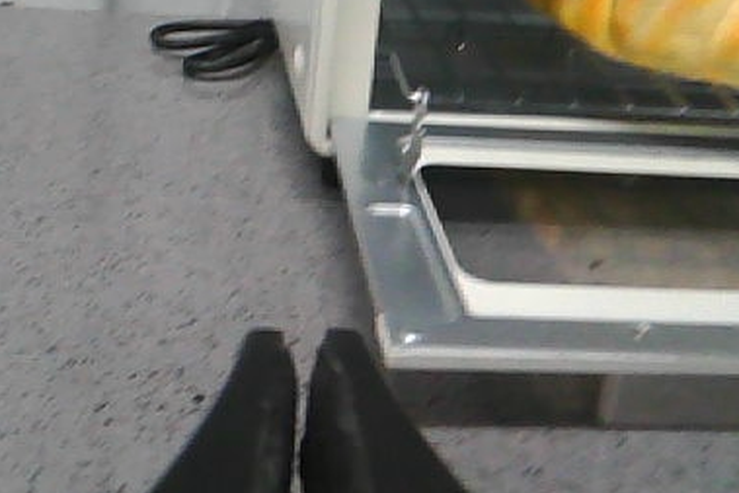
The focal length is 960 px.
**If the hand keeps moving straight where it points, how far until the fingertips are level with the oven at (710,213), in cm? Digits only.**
31.5

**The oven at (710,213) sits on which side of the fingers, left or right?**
right

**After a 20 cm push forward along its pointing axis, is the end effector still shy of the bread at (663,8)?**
Yes

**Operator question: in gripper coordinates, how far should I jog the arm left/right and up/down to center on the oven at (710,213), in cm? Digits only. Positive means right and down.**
(19.6, 12.7)

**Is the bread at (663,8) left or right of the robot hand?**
right

